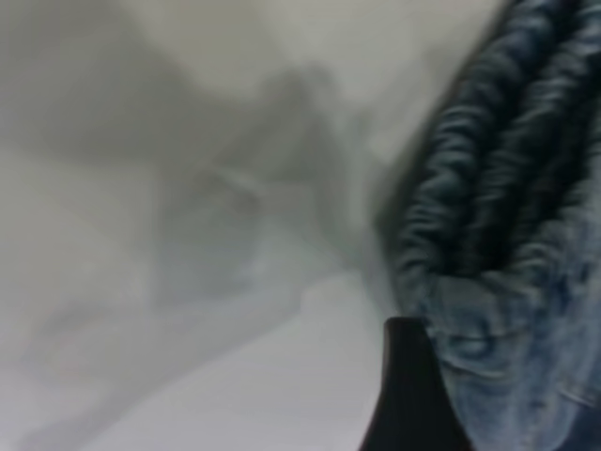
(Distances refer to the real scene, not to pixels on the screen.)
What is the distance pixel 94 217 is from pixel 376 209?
7.3 cm

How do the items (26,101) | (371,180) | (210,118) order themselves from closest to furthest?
1. (26,101)
2. (210,118)
3. (371,180)

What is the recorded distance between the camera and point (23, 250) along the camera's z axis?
0.086 meters

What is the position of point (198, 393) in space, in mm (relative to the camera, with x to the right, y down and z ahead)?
(-24, 35, 127)

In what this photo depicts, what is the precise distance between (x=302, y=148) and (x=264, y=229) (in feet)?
0.061

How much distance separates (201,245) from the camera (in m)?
0.110

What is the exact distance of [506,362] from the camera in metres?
0.145

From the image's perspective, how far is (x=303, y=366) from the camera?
15.1 cm

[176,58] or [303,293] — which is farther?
[303,293]

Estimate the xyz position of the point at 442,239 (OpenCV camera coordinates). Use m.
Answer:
(0.032, 0.002, 0.136)

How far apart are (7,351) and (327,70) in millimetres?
75

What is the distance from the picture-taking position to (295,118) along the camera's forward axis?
0.113m

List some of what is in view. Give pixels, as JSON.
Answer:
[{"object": "gathered band", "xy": [497, 216]}]

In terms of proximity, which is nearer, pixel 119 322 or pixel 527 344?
pixel 119 322

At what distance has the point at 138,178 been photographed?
9.5cm

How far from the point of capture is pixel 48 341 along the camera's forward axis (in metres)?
0.096

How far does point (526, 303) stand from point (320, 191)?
0.168 feet

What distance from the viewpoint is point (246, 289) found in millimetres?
124
